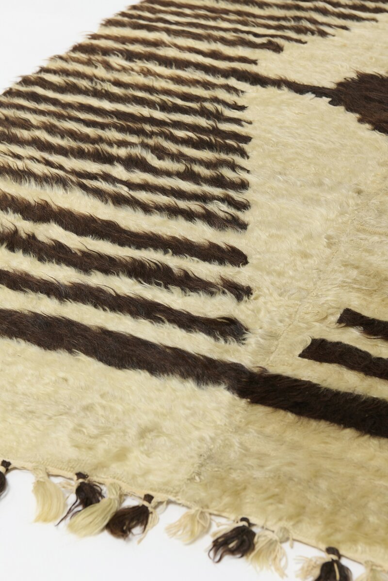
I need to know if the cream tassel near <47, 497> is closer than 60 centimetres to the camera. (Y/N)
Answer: N
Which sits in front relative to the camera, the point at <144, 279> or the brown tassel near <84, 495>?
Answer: The brown tassel near <84, 495>
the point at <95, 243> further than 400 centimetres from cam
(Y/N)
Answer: N
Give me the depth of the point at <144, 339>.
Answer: 159.9 centimetres
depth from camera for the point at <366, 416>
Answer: 147.2 centimetres
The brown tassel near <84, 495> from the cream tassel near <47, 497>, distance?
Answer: 4.8 centimetres
